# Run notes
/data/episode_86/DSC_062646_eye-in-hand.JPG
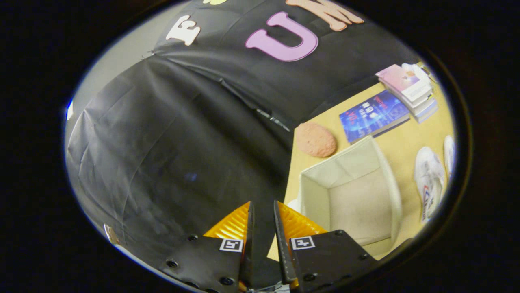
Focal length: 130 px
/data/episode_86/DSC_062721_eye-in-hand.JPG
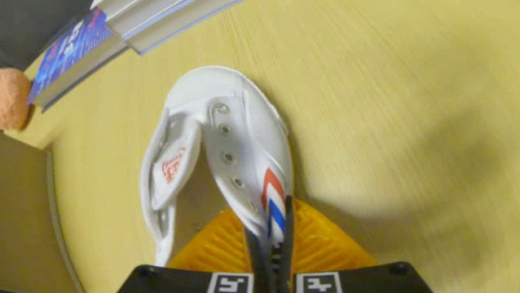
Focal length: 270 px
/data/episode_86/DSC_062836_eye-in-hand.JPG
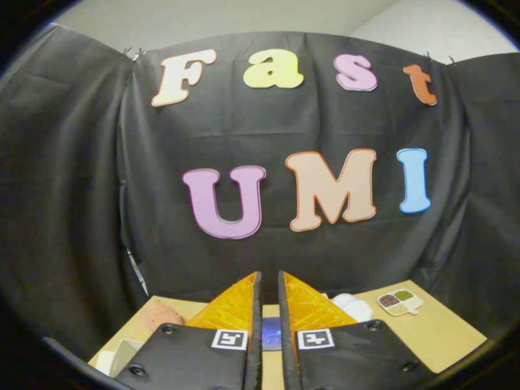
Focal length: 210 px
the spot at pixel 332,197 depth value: 74.1 cm.
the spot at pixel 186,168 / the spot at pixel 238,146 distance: 22.7 cm.
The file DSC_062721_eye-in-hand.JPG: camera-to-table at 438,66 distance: 16.4 cm.
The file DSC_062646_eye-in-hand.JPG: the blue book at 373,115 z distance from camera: 32.0 cm.
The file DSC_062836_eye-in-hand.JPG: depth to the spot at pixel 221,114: 73.8 cm.
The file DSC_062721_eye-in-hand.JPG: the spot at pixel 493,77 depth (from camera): 14.2 cm.
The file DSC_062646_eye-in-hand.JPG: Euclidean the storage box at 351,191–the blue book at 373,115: 29.9 cm.
